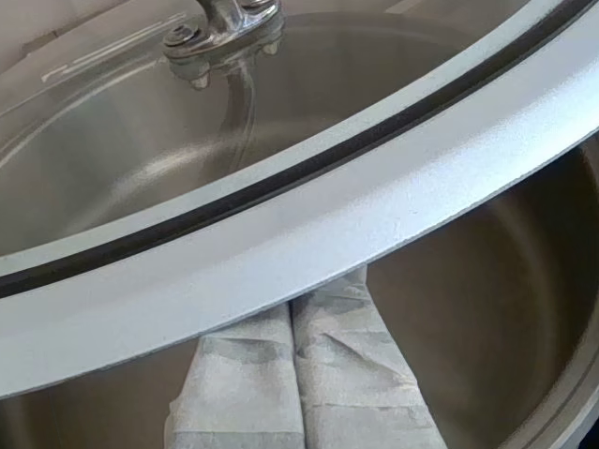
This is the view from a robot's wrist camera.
Prompt: Is the spot at pixel (27,422) more than 350 mm from where the picture was taken? True or false?
Response: false

Prompt: Now find how far the spot at pixel (550,439) is from the spot at pixel (96,432). Give it in mm. Number only.
Response: 209

Prompt: Distance, the spot at pixel (89,2) to the spot at pixel (27,422), in mm? Number only.
Response: 291

Prompt: Tell me how far into the scene the spot at pixel (22,5) sits, measured from the camera. Give it in mm. Number only.
Response: 392

Prompt: Camera-wise, the spot at pixel (96,432) or the spot at pixel (550,439), which is closer?
Response: spot at pixel (550,439)

Prompt: Can you tell how far the spot at pixel (89,2) is from the camera, in mm? Number only.
Response: 421

